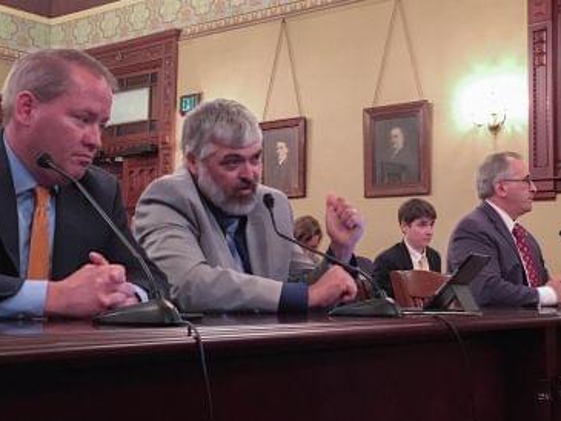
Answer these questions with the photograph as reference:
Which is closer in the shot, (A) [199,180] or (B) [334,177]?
(A) [199,180]

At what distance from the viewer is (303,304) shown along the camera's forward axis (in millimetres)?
2092

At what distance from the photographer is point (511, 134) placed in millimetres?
6839

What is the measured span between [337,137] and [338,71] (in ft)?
1.88

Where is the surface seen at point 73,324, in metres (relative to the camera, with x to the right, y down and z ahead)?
(-0.30, 0.17, 1.37)

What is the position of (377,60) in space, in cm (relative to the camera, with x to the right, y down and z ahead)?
(80, -125, 767)

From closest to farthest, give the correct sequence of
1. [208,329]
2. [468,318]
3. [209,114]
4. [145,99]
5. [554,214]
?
[208,329] → [468,318] → [209,114] → [554,214] → [145,99]

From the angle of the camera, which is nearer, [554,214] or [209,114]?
[209,114]

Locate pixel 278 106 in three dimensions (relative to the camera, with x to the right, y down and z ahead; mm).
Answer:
(-13, -930, 8317)

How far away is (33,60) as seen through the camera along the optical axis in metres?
2.03

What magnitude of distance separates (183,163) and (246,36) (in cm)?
630

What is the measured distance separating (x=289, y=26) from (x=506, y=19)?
2.13 metres

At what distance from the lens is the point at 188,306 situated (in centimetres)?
222

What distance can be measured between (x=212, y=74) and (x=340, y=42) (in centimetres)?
150

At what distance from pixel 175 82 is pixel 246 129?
270 inches

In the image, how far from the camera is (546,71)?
6652 mm

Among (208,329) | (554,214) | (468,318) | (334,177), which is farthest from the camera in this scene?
(334,177)

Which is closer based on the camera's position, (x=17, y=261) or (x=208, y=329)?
(x=208, y=329)

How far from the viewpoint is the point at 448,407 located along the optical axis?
177 centimetres

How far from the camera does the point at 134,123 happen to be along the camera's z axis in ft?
30.9

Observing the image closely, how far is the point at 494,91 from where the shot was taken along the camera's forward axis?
272 inches

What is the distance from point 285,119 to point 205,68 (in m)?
1.19

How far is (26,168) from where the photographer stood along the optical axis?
2.02m
